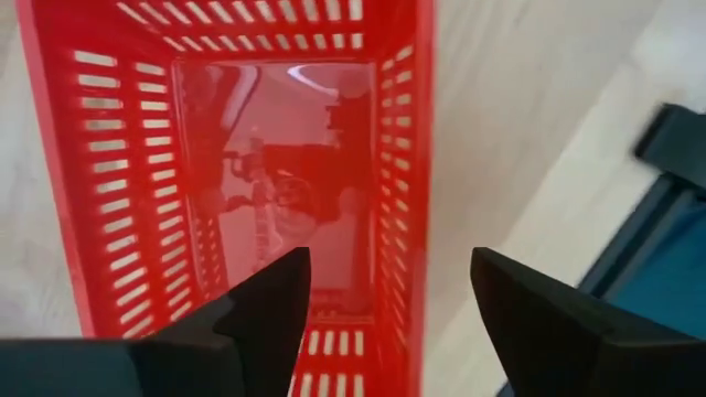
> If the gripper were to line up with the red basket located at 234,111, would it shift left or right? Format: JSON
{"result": "left"}
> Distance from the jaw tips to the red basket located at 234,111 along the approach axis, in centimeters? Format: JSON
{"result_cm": 4.7}
